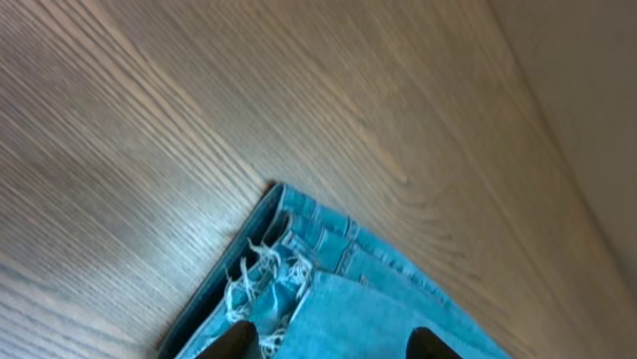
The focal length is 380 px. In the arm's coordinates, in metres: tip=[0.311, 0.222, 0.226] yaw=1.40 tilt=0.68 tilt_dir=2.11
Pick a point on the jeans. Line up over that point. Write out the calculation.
Jeans: at (335, 295)
Where the gripper would land: (179, 239)
Gap right in the image ~ 0.113 m
Gap up in the image ~ -0.045 m
Image right, in the arm's axes = (cos(yaw), sin(yaw)) = (cos(1.40), sin(1.40)) = (0.170, 0.985)
Image up, in the arm's axes = (-sin(yaw), cos(yaw)) = (-0.985, 0.170)
Move = gap right * image right + gap up * image up = 0.113 * (0.170, 0.985) + (-0.045) * (-0.985, 0.170) = (0.064, 0.104) m
Target = tip + move = (0.311, 0.222) + (0.064, 0.104) = (0.375, 0.326) m
Distance to move = sqrt(0.064**2 + 0.104**2) = 0.122 m
Lined up to begin with (within 0.02 m)? 0.122 >= 0.02, so no
